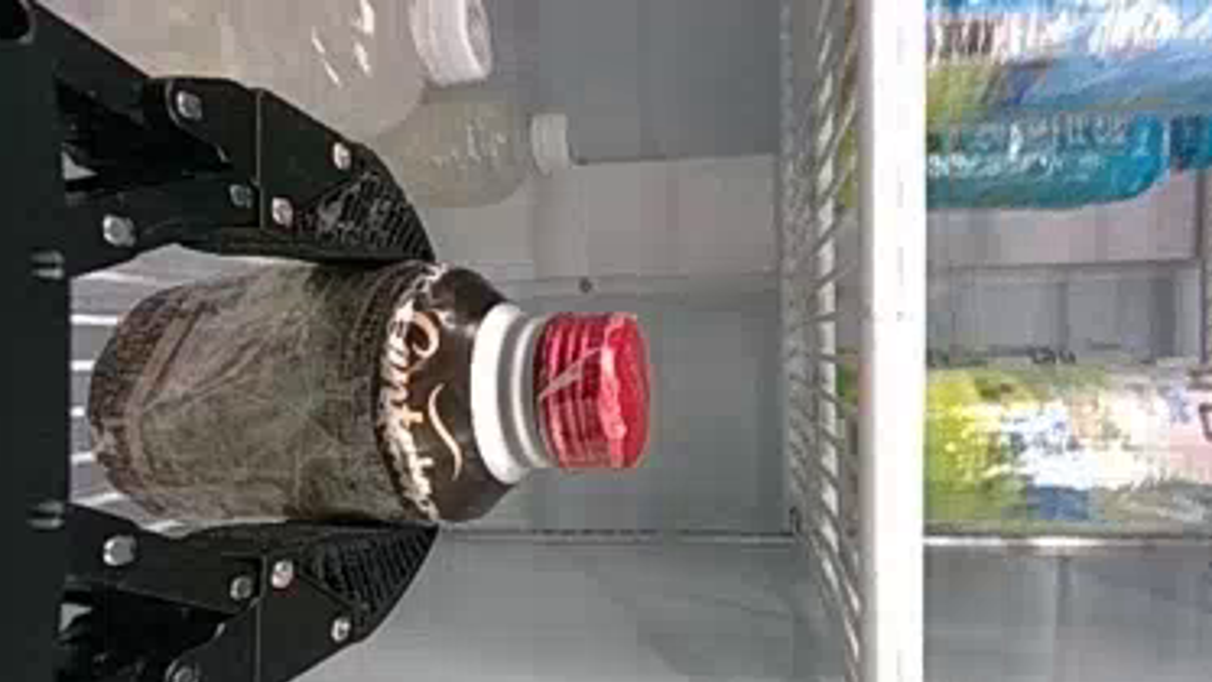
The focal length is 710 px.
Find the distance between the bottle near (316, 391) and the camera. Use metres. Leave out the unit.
0.159
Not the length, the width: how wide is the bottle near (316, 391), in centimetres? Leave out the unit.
5.8
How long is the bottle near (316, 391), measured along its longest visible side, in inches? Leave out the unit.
5.4
